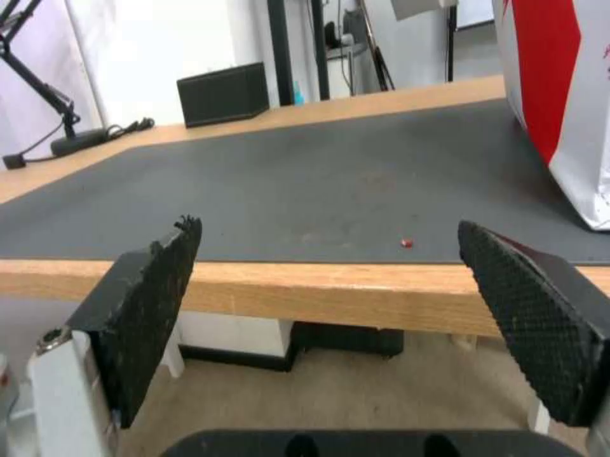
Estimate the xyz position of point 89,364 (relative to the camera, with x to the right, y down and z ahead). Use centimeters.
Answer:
(-4.9, 2.4, 7.0)

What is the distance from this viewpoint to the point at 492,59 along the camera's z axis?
8.755 feet

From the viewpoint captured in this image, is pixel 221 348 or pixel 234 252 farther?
pixel 221 348

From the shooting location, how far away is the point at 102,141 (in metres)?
0.906

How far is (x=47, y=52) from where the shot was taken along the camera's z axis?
1.009m

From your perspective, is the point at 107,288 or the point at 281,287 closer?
the point at 107,288

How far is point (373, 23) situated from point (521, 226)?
3.020 metres

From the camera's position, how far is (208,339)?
1.322 meters

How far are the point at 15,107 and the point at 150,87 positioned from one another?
0.535 metres

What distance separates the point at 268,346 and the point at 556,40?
3.770 ft

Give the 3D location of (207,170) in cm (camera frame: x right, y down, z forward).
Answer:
(-15.5, -6.5, 48.6)

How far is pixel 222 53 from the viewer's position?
35.75 inches

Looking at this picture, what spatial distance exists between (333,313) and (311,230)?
0.216 feet

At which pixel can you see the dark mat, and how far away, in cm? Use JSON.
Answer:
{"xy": [305, 172], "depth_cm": 39.8}

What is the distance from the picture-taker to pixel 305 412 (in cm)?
106.9

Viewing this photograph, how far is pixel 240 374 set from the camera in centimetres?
124.6

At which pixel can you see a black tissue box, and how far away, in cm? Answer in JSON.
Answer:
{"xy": [222, 94], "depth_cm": 80.2}

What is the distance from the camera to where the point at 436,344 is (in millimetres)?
1187

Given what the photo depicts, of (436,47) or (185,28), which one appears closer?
(185,28)
